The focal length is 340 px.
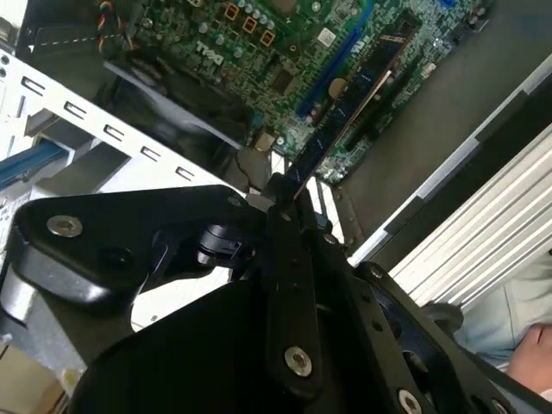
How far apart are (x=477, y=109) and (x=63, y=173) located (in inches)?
12.40

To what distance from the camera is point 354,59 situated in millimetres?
314

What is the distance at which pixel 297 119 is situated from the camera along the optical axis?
0.34 meters

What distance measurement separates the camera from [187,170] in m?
0.20

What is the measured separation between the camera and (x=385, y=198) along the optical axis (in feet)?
0.94

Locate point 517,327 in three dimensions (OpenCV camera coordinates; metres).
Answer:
(0.513, 0.256, 0.715)

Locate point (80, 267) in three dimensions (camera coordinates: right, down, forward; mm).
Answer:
(-37, 12, 64)

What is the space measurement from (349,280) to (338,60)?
27.2 centimetres

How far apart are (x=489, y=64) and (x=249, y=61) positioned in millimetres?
197

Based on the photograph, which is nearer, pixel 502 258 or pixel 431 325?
pixel 431 325

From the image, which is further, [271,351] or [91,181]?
[91,181]

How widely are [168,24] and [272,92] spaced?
110 mm

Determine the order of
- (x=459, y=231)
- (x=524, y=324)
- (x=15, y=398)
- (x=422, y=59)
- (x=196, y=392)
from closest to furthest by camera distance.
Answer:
(x=196, y=392) → (x=422, y=59) → (x=459, y=231) → (x=524, y=324) → (x=15, y=398)

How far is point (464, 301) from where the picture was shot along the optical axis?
0.48 m

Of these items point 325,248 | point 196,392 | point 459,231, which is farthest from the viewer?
point 459,231

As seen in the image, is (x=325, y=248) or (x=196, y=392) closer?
(x=196, y=392)

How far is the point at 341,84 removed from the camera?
1.049 feet

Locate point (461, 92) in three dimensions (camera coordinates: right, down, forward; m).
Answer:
(0.147, -0.090, 0.267)

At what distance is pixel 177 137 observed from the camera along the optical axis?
0.20m

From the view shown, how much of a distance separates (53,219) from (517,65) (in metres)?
0.28

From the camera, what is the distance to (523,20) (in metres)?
0.24

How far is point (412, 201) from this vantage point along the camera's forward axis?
0.21 m

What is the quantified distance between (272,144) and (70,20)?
19.7cm
